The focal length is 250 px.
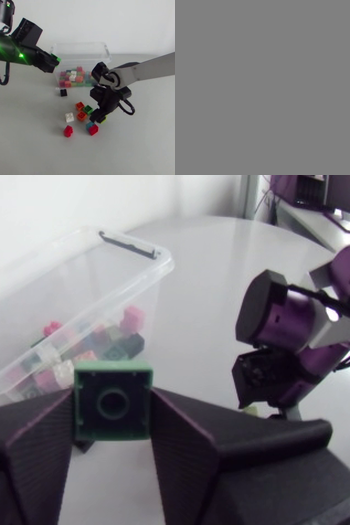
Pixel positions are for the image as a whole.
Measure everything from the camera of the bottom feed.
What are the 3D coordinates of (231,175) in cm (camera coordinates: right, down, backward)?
(36.2, -89.8, -108.4)

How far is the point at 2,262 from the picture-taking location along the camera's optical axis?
46.0 centimetres

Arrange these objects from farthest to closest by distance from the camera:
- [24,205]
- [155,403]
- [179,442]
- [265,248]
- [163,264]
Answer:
[265,248] > [24,205] > [163,264] > [155,403] > [179,442]

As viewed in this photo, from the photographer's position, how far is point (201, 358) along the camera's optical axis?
435 mm

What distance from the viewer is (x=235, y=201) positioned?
125.7 cm

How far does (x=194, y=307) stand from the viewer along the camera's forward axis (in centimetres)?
51.3

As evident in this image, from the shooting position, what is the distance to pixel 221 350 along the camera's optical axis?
0.449m

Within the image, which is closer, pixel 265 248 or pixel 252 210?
pixel 265 248

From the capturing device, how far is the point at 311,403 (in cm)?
38.9

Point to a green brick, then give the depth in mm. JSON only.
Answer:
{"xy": [114, 403], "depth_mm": 98}

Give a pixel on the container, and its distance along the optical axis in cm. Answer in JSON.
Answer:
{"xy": [58, 302], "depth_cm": 39.3}

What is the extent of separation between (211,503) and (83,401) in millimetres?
66

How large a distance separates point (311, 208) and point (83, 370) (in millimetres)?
1510

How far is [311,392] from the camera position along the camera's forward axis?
0.403 meters

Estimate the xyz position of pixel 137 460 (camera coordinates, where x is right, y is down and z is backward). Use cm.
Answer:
(-4.4, 15.1, -31.5)

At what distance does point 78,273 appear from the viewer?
0.400m

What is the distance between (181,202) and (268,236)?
375 mm

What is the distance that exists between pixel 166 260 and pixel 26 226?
0.411m

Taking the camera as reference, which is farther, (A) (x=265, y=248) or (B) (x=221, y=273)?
(A) (x=265, y=248)
